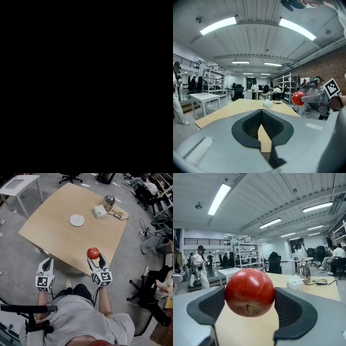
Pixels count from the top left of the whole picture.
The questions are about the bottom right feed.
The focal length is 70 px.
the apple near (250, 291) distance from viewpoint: 7.6 cm
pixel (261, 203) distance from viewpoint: 200.1 cm
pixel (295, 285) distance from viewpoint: 51.8 cm
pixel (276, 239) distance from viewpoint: 544.5 cm
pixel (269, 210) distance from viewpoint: 250.3 cm
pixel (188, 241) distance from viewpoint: 475.5 cm
